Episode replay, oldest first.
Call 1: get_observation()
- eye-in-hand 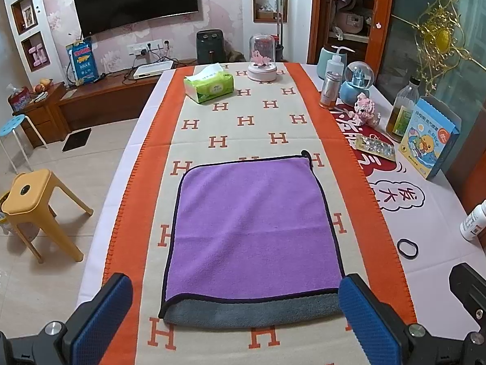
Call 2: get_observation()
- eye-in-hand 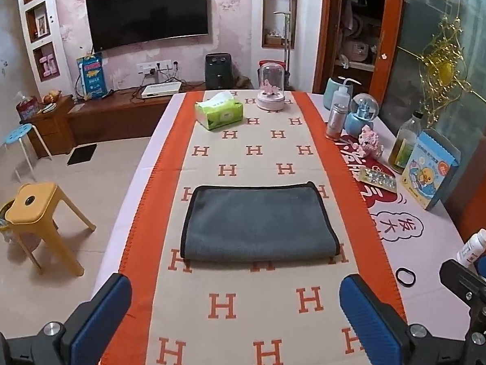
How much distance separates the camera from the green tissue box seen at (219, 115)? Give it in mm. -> 751 millimeters
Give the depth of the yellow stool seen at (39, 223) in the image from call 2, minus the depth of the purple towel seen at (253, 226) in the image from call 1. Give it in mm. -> 488 millimeters
